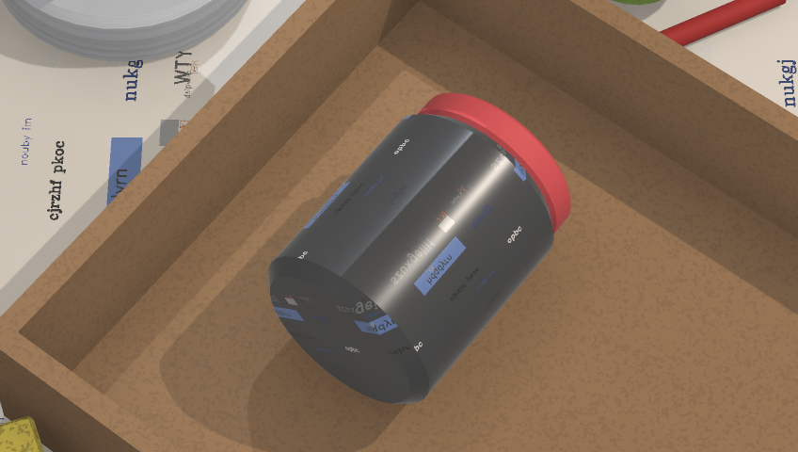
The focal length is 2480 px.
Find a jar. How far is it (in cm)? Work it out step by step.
Position in the image: (420, 248)
Opposite edges: (318, 363), (526, 129)
Size in pixels = sqrt((526 - 318)^2 + (363 - 129)^2) = 313 px
Real size ≈ 13.8 cm
Depth = focal length * real size / size in pixels = 2480 * 13.8 / 313 = 109.3 cm
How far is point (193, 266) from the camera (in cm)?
113.2
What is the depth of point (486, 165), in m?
1.060
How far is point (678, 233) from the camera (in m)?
1.144
